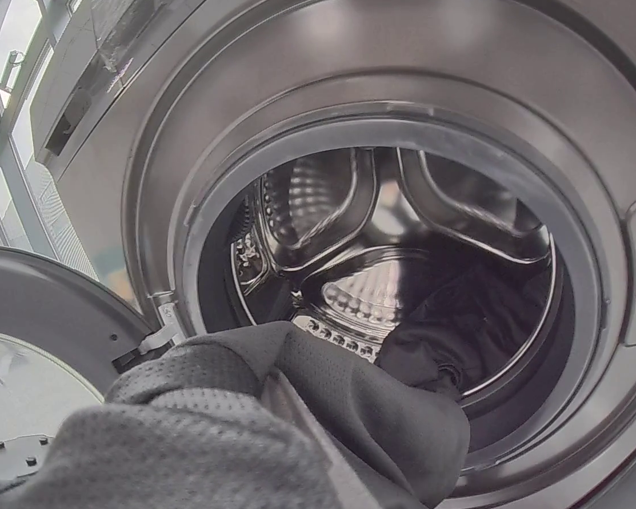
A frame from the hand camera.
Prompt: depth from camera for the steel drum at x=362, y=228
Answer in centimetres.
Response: 48.1 centimetres.

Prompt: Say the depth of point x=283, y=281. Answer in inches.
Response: 22.0 inches.

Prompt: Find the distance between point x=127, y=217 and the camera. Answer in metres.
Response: 0.240 metres.

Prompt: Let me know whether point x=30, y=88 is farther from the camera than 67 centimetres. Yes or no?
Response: Yes.

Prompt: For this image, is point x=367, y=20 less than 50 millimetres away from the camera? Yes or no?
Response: No.

